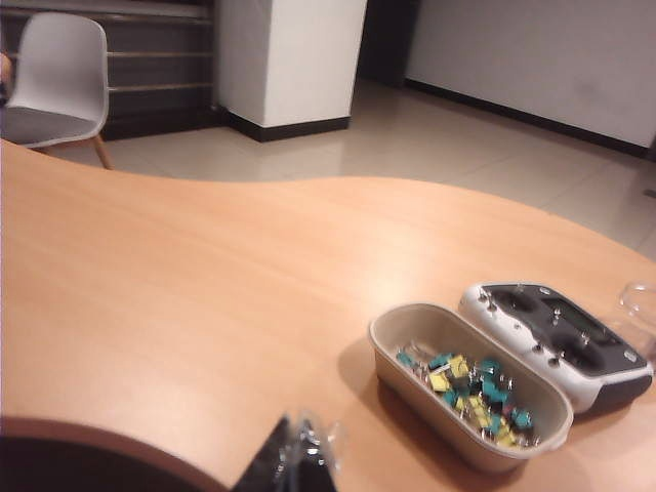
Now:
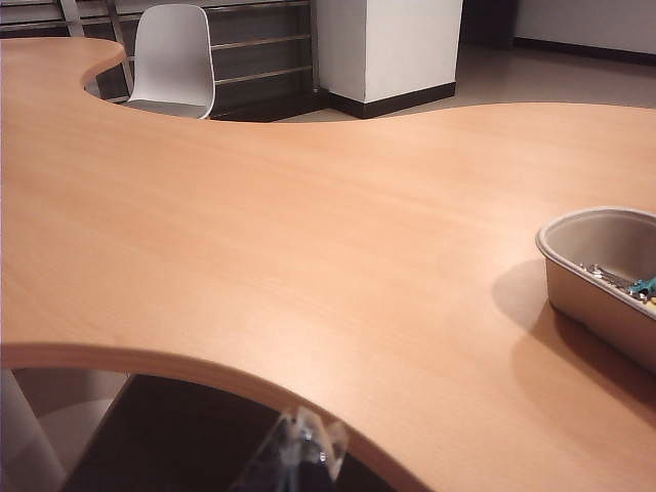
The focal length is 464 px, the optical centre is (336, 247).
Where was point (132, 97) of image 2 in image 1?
[12, 102]
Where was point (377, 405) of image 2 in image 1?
[239, 463]
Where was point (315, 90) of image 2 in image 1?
[213, 107]
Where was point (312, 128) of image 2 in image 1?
[205, 188]
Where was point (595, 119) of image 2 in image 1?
[441, 200]
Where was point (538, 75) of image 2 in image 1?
[422, 117]
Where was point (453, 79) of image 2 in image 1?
[347, 113]
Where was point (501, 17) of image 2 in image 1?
[394, 59]
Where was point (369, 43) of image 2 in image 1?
[270, 71]
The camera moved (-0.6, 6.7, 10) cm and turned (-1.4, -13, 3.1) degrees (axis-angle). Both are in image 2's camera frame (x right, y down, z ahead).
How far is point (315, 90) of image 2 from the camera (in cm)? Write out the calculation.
Match in image 1: (213, 107)
Lens distortion: small
Without the rotation = (213, 107) rotated by (1.4, 13, -3.1) degrees = (313, 104)
Shift in y = 104 - 90 = 14 px
Pixels from centre = 104 - 247 = -143 px
Depth = (focal length · move down - pixels from centre · move ahead) / shift = (464 · 6.7 - (-143) · 10) / 14 = (3108.8 - (-1430)) / 14 = 4538.8 / 14 = 324.2 cm
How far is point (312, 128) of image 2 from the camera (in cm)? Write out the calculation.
Match in image 1: (205, 188)
Lens distortion: small
Without the rotation = (205, 188) rotated by (1.4, 13, -3.1) degrees = (310, 183)
Shift in y = 183 - 128 = 55 px
Pixels from centre = 183 - 247 = -64 px
Depth = (focal length · move down - pixels from centre · move ahead) / shift = (464 · 6.7 - (-64) · 10) / 55 = (3108.8 - (-640)) / 55 = 3748.8 / 55 = 68.2 cm
